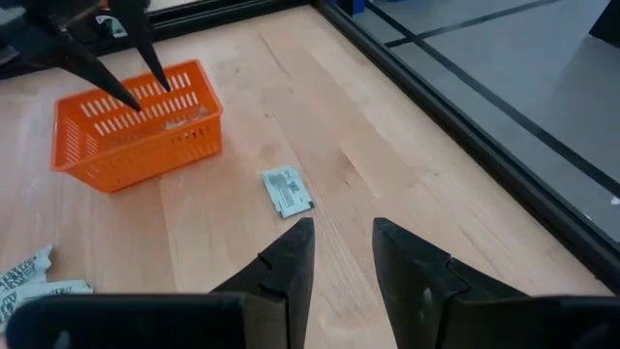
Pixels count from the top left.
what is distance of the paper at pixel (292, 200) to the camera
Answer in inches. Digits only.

11.7

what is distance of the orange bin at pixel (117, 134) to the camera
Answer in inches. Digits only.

14.2

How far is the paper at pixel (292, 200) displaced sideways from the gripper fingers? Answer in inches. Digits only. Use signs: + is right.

-1.2

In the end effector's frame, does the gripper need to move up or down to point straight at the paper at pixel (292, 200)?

down

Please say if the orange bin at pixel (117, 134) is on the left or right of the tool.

left

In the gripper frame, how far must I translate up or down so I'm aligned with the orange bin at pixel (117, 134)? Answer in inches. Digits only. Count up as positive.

-1.0

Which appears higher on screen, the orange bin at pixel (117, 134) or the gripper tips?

the orange bin at pixel (117, 134)

